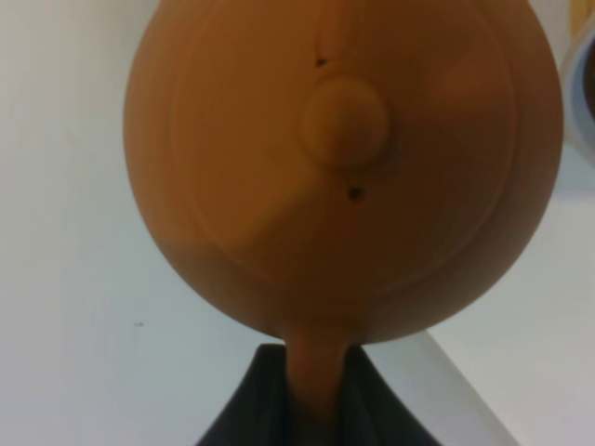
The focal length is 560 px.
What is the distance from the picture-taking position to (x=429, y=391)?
34.5 centimetres

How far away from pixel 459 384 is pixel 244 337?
0.128 meters

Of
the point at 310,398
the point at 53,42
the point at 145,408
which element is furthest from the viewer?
the point at 145,408

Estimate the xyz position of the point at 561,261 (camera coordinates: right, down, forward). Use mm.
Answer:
(109, 17, 237)

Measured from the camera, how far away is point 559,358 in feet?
0.905

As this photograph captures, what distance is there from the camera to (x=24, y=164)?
10.41 inches

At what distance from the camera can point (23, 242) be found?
0.913 feet

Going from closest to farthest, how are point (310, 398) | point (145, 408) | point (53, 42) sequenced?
point (310, 398), point (53, 42), point (145, 408)

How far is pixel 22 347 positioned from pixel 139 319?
67 mm

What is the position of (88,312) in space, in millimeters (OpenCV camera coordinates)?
(-106, 47, 289)

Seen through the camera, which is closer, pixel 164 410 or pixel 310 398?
pixel 310 398

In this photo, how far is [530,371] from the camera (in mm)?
295

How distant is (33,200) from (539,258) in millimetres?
230

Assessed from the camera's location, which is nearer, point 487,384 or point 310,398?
point 310,398

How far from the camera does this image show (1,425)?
313 mm

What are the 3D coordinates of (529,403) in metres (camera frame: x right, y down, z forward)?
(0.126, 0.100, 0.310)

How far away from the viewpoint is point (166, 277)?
280mm

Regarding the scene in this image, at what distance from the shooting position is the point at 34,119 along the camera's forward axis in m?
0.258

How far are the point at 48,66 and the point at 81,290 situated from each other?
0.355 ft

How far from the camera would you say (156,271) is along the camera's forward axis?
0.279 metres

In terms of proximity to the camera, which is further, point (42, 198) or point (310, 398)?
point (42, 198)

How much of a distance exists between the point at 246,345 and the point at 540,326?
0.143 meters

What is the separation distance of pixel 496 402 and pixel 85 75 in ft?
0.919
